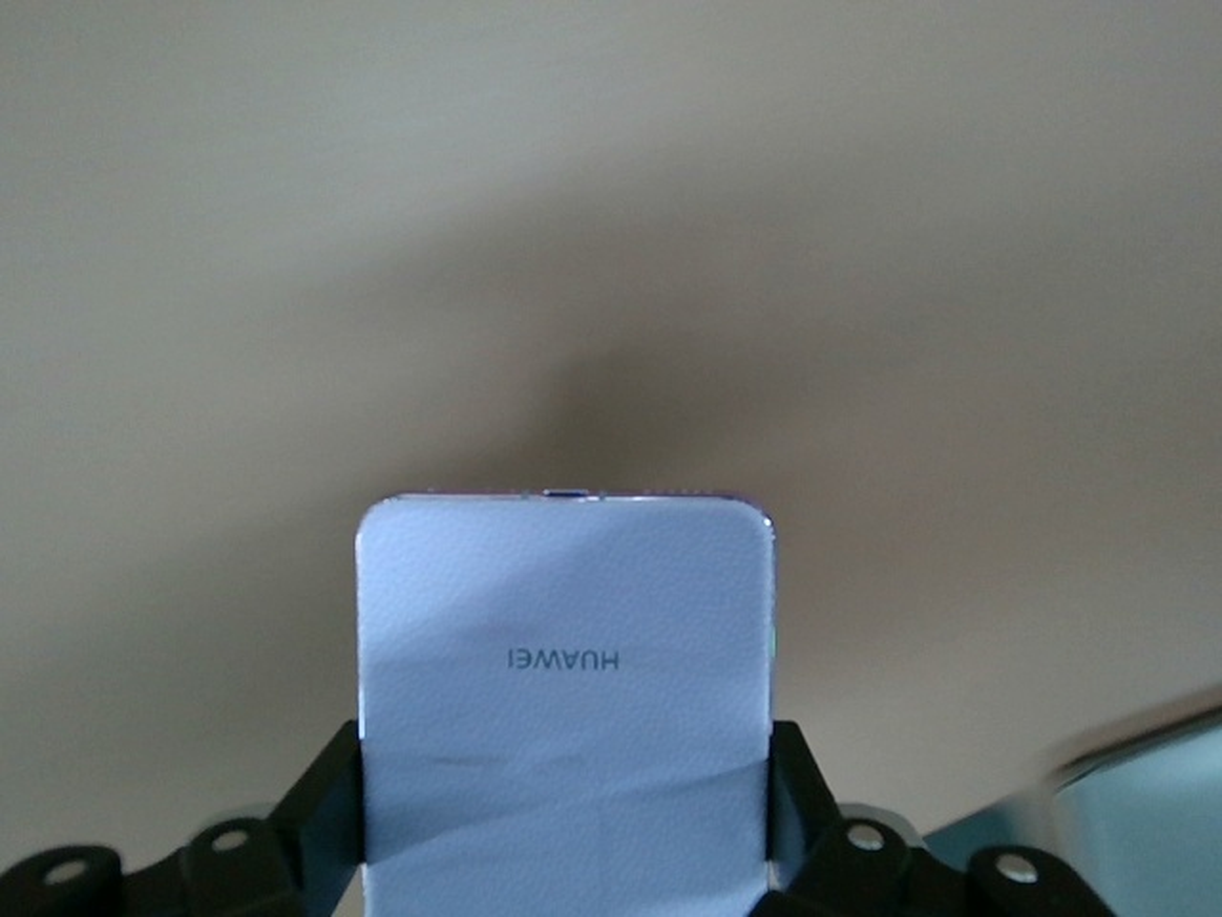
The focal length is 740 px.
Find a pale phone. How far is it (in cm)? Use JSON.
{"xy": [566, 648], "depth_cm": 13.3}
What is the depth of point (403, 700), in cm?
13.5
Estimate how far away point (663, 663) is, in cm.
13.3
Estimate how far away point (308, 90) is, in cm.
23.4
